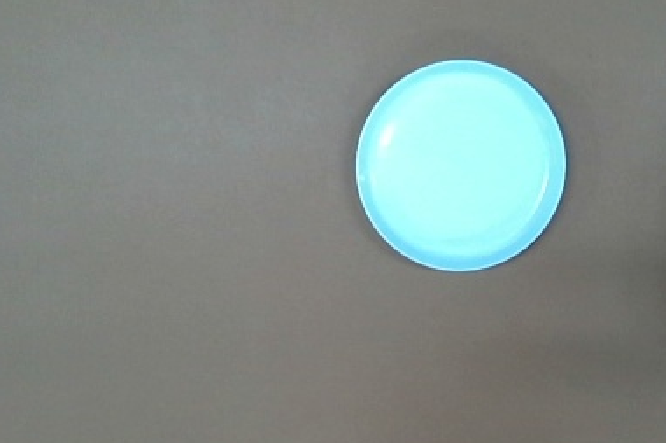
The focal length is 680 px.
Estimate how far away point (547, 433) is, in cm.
66.0
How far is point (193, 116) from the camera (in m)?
0.622
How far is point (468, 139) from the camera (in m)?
0.607
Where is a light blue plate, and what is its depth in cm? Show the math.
Location: (461, 146)
Opposite edges: (460, 60), (460, 270)
Span in pixels = 270 - 60 = 210 px
Actual span: about 18.6 cm
Distance from the camera = focal length * actual span / span in pixels = 680 * 18.6 / 210 = 60.2 cm
